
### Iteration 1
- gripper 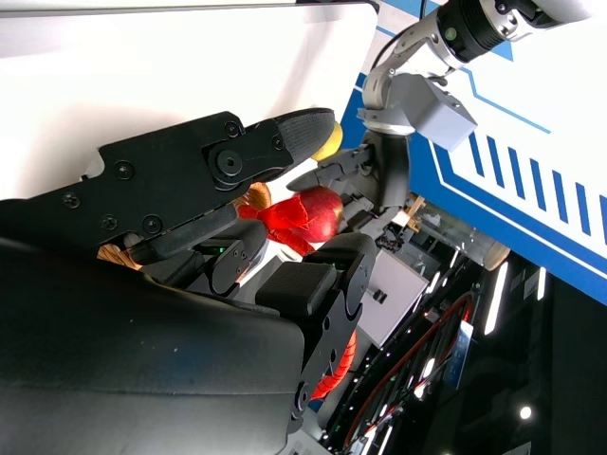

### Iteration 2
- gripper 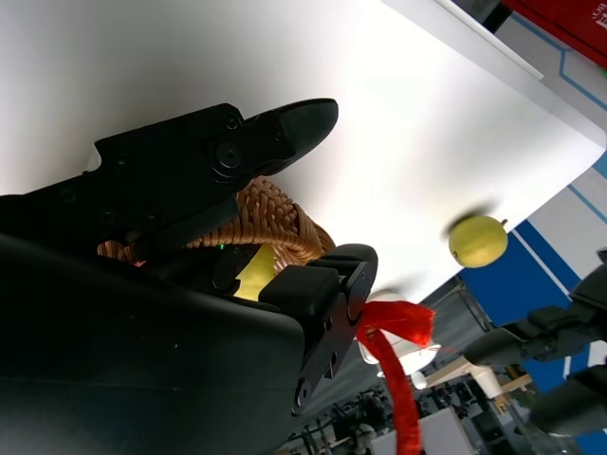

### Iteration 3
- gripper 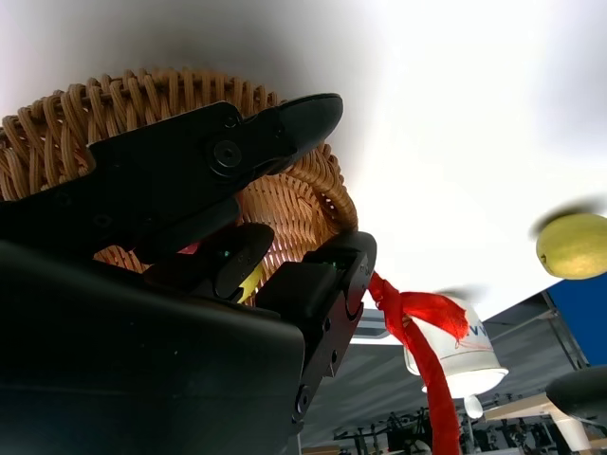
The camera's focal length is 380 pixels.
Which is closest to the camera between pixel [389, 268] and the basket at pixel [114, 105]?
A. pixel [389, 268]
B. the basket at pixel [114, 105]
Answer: B
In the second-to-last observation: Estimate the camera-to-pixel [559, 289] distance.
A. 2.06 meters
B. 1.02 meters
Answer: B
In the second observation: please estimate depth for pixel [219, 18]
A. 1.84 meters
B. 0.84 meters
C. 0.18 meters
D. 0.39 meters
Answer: C
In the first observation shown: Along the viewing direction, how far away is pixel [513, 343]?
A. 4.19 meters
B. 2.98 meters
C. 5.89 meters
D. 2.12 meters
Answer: A
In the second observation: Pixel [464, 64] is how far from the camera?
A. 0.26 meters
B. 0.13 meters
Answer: A
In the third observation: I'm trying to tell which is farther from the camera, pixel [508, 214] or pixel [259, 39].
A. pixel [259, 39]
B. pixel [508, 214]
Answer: B
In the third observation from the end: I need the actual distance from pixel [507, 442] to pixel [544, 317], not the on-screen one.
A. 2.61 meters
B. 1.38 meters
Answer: B
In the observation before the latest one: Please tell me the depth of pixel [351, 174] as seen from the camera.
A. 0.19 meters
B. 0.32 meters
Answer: B
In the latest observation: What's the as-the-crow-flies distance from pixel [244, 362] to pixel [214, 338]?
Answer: 0.01 meters
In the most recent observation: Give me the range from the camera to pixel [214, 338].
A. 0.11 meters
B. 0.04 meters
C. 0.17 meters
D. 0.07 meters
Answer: D
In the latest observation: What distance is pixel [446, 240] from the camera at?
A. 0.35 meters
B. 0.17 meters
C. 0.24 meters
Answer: A
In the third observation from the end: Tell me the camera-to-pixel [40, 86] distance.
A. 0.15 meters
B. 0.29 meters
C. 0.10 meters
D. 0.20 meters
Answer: D
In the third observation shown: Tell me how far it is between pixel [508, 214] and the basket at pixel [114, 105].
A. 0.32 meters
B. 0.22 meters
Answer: A
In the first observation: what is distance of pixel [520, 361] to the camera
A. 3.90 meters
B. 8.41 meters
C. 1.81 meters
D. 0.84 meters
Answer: A
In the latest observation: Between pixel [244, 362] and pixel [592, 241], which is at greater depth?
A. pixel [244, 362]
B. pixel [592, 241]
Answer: B
